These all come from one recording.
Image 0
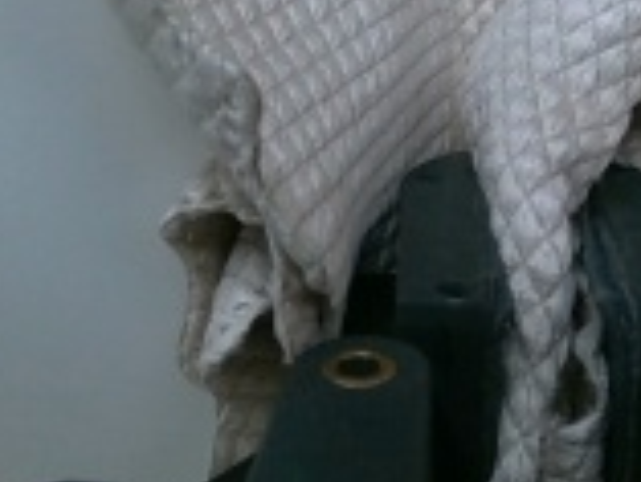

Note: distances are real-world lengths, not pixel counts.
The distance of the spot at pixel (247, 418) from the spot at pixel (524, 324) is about 0.041m.
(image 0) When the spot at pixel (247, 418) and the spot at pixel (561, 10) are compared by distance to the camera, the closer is the spot at pixel (561, 10).
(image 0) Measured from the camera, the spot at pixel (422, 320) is 0.075m away.
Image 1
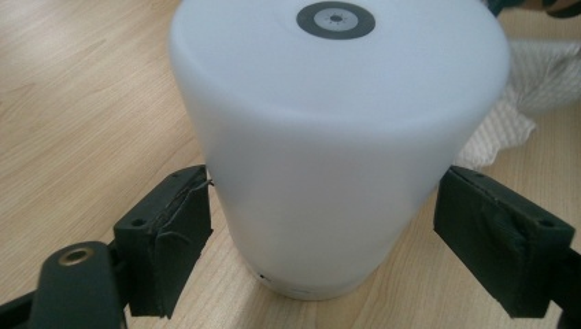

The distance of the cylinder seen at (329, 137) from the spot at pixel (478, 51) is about 0.035m.
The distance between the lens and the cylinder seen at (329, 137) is 0.046m.
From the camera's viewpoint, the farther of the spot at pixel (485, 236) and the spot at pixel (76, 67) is the spot at pixel (76, 67).
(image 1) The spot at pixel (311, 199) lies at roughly 0.071m from the camera.
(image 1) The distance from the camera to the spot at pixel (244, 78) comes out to 0.050m.
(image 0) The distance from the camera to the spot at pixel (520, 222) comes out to 0.084m.
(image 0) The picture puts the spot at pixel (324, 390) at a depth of 0.069m.
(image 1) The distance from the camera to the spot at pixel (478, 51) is 0.055m.
